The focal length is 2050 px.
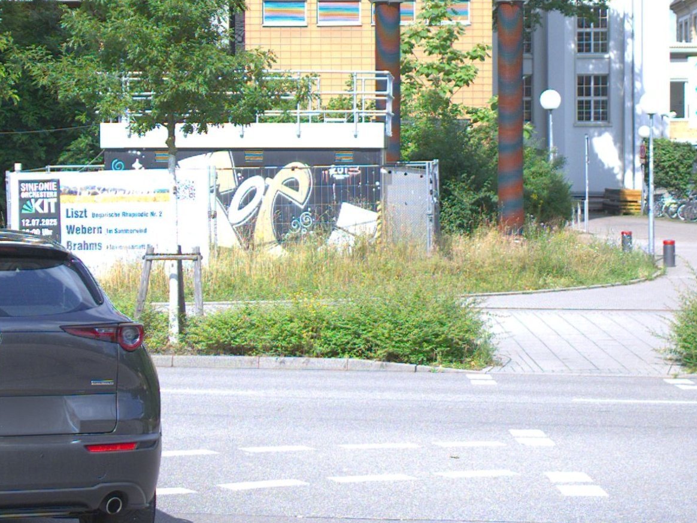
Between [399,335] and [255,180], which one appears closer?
[399,335]

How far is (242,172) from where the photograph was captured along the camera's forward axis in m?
34.1

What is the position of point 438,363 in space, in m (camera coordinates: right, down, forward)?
(0.99, 1.11, 22.60)

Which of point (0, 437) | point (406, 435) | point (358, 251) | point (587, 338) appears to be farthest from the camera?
point (358, 251)

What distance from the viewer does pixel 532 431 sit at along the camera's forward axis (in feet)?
52.1

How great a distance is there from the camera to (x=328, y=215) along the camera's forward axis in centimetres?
3403

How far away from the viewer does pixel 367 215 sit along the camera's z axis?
34.0 meters

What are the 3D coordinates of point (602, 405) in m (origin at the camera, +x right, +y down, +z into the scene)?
(2.24, 1.27, 18.33)

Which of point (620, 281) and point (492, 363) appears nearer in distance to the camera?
point (492, 363)

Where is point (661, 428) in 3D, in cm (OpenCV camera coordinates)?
(248, 131, 1639)

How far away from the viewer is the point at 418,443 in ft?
49.1

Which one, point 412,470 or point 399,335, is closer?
point 412,470

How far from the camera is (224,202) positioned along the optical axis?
32912mm

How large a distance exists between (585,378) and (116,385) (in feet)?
44.0

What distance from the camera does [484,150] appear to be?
44.2 metres

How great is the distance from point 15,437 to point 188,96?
1489cm

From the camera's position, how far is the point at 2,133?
41.3 meters

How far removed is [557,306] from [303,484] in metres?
16.9

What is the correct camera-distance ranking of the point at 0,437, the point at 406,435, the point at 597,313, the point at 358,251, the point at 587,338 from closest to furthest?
the point at 0,437 → the point at 406,435 → the point at 587,338 → the point at 597,313 → the point at 358,251

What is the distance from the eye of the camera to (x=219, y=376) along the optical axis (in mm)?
21443

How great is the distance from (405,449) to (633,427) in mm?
2648

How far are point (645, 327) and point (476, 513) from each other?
15491 mm

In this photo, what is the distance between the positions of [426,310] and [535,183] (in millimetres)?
17414
